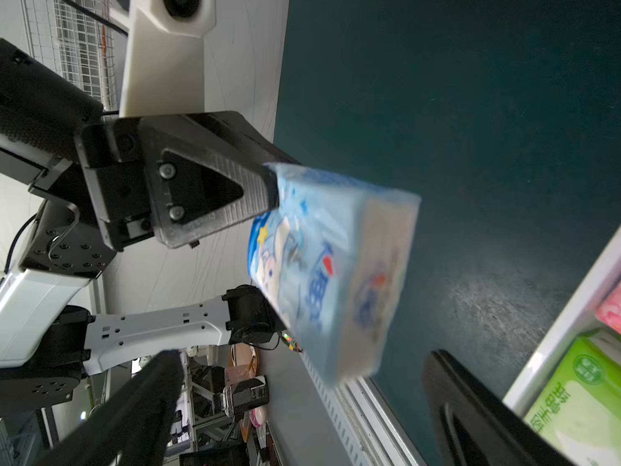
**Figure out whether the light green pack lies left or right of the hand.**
Right.

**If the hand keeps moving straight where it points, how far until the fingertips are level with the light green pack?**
1.8 cm.

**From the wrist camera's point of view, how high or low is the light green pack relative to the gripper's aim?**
Down: 5.0 cm.

